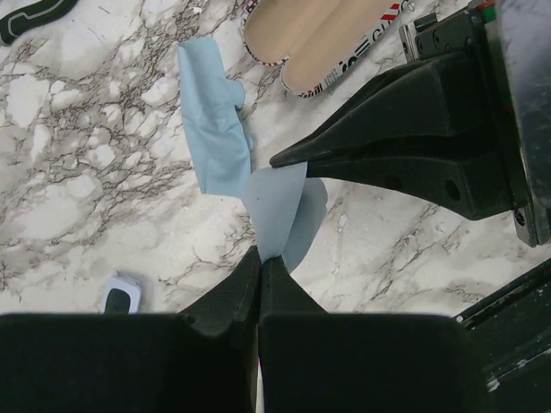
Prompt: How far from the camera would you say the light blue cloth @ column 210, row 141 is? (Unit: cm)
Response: 33.2

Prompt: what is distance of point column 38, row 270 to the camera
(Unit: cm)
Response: 40.4

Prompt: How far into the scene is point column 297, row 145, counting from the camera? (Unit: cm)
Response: 18.9

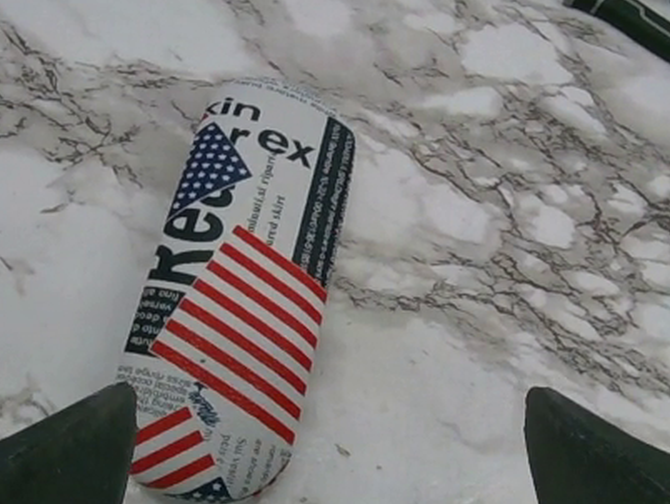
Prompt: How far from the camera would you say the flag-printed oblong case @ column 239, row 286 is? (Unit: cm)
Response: 21.6

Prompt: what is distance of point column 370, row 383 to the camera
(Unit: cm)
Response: 24.6

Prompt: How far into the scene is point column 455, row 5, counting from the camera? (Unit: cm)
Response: 34.8

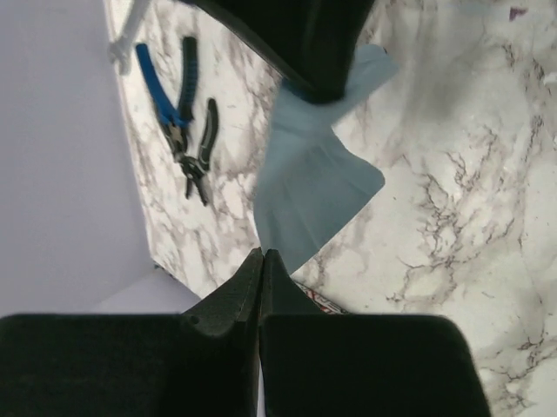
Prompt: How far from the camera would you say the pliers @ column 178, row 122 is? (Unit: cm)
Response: 44.3

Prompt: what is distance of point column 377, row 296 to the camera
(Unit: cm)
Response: 37.1

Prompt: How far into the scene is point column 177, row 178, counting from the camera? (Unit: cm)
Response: 53.7

